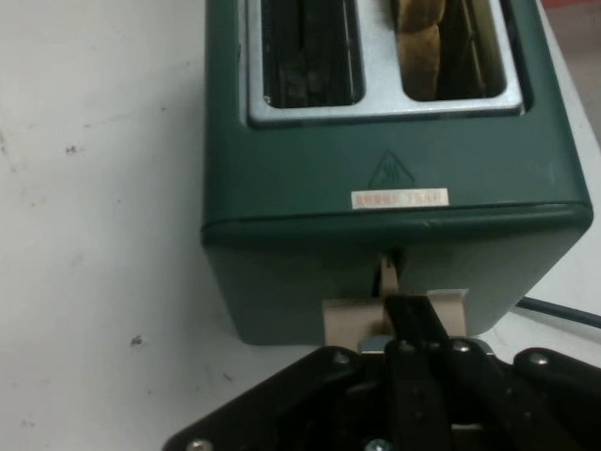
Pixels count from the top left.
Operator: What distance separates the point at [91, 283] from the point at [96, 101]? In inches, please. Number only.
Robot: 5.0
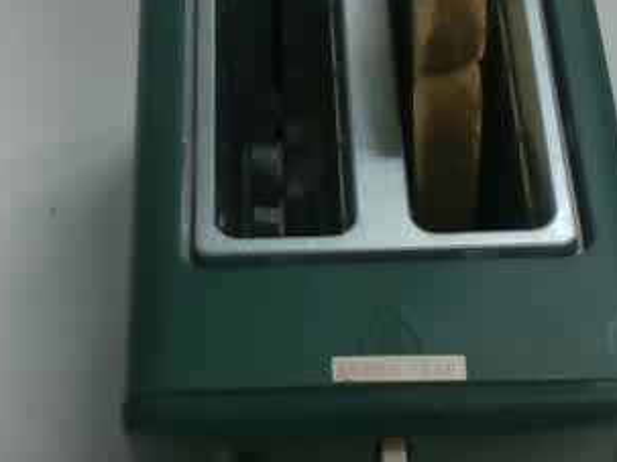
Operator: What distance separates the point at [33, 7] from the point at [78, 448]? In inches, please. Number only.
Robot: 8.5
